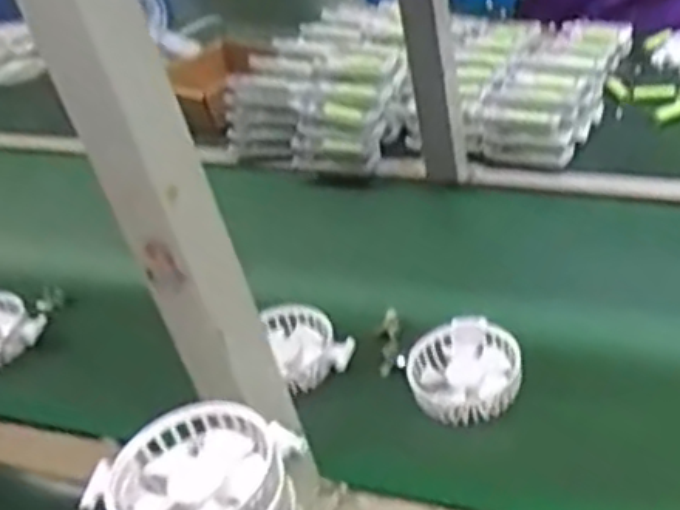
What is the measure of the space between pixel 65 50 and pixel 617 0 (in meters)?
0.965

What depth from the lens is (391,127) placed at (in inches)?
39.61

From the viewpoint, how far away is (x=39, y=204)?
1393 millimetres

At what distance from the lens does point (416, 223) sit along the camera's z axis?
1.008 m

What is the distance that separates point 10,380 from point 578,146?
0.600 m

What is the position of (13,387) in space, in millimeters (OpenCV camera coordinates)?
(-283, 117, 847)

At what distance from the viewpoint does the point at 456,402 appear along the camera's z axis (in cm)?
67.7

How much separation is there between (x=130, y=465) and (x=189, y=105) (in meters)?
0.593

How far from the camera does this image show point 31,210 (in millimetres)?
1387

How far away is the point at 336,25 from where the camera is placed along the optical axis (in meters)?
1.169

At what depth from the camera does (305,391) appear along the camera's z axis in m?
0.747

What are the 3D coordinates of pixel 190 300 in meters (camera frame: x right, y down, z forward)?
(-0.080, 0.025, 0.517)

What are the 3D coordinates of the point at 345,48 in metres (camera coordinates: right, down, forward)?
(0.010, -0.250, 1.084)

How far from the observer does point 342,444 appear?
2.310ft

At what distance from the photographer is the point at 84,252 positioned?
1.487m

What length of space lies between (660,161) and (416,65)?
0.938 ft
